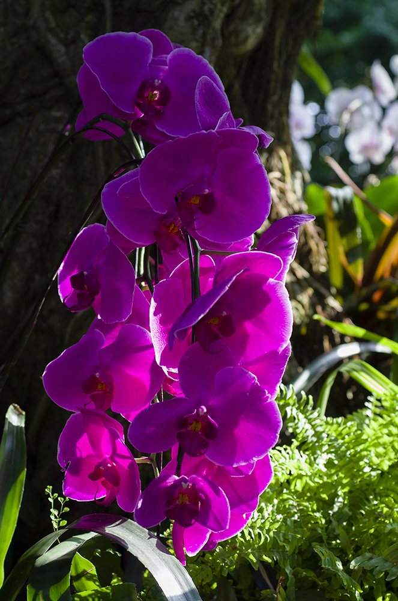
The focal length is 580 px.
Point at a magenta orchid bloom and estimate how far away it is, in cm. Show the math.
Location: (142, 85)
Edges: (80, 71), (221, 91)
Size in the image = sqrt((221 - 80)^2 + (91 - 71)^2) = 142 px
True size ≈ 10.8 cm
Distance = focal length * true size / size in the image = 580 * 10.8 / 142 = 44.1 cm
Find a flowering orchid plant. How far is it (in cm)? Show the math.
Location: (183, 307)
Edges: (161, 33), (183, 563)
Size in the image = sqrt((183 - 161)^2 + (563 - 33)^2) = 530 px
True size ≈ 35.4 cm
Distance = focal length * true size / size in the image = 580 * 35.4 / 530 = 38.7 cm
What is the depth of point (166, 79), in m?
0.44
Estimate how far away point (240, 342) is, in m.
0.39
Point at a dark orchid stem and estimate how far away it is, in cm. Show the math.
Location: (191, 263)
Edges: (184, 228), (194, 299)
Size in the image = sqrt((194 - 184)^2 + (299 - 228)^2) = 72 px
True size ≈ 4.6 cm
Distance = focal length * true size / size in the image = 580 * 4.6 / 72 = 37.1 cm
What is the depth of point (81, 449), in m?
0.42
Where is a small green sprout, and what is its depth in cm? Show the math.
Location: (57, 511)
Edges: (51, 486), (60, 527)
Size in the image = sqrt((60 - 51)^2 + (527 - 486)^2) = 42 px
True size ≈ 3.4 cm
Distance = focal length * true size / size in the image = 580 * 3.4 / 42 = 47.0 cm
